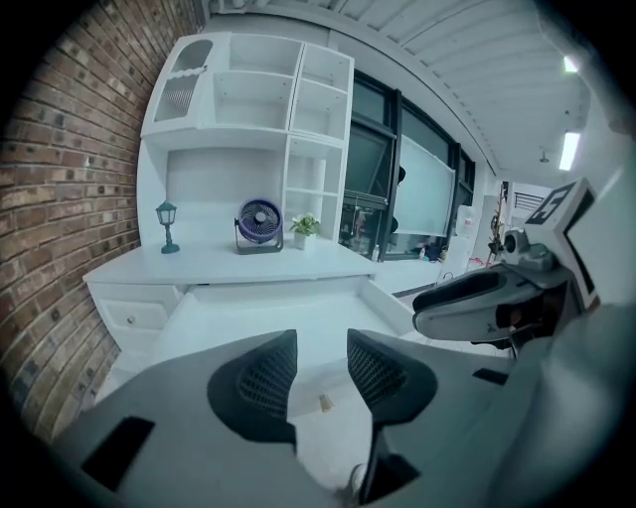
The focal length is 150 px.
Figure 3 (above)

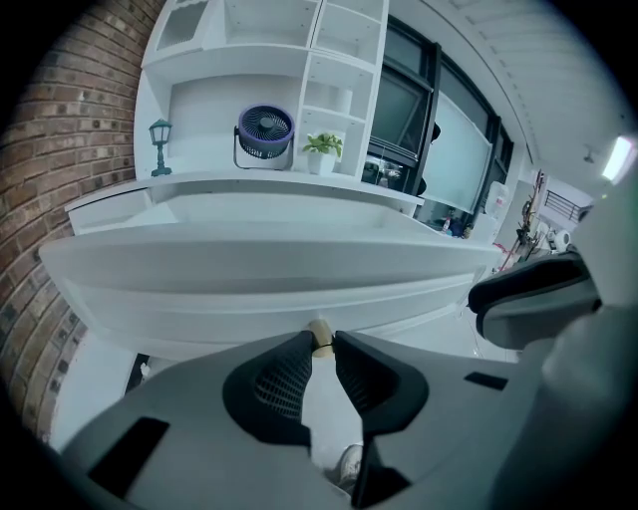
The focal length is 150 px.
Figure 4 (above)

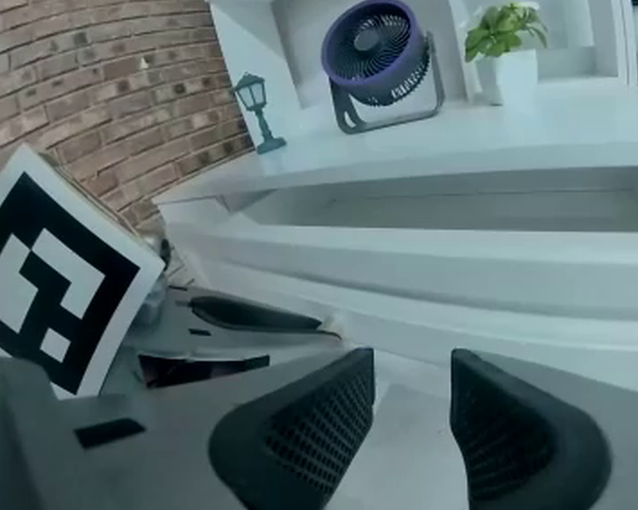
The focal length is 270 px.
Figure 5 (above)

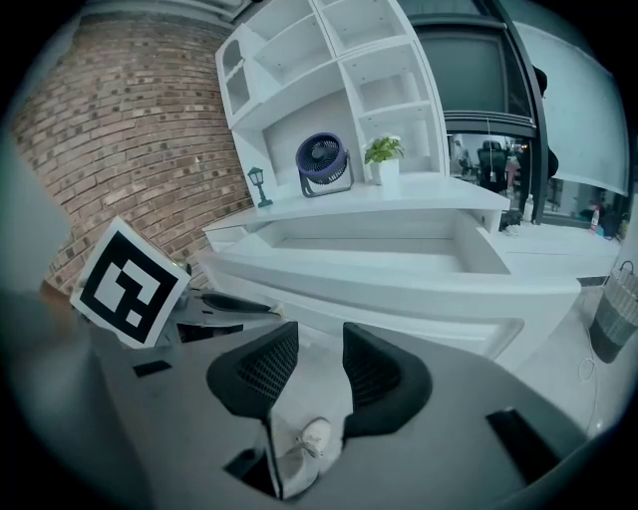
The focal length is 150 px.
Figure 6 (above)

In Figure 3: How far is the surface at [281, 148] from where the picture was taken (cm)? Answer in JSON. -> {"value_cm": 71.9}
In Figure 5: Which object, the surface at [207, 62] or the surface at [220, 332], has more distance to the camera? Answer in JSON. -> {"value": "surface at [207, 62]"}
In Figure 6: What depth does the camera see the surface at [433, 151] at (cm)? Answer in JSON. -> {"value_cm": 41.9}
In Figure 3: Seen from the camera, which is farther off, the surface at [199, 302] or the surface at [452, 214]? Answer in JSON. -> {"value": "surface at [452, 214]"}
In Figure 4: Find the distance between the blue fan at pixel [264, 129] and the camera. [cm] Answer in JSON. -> {"value_cm": 31.1}
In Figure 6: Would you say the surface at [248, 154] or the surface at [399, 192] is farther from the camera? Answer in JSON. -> {"value": "surface at [248, 154]"}
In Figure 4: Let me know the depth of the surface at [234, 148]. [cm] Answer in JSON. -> {"value_cm": 32.7}
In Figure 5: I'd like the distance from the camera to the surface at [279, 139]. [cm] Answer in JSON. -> {"value_cm": 64.8}
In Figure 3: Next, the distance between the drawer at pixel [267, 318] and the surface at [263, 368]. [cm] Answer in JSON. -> {"value_cm": 34.4}
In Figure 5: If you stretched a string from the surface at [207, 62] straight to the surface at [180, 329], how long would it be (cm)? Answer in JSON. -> {"value_cm": 105.9}
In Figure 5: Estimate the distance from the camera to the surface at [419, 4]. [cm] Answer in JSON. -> {"value_cm": 53.7}
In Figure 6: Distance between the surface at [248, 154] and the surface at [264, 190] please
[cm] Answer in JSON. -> {"value_cm": 25.1}
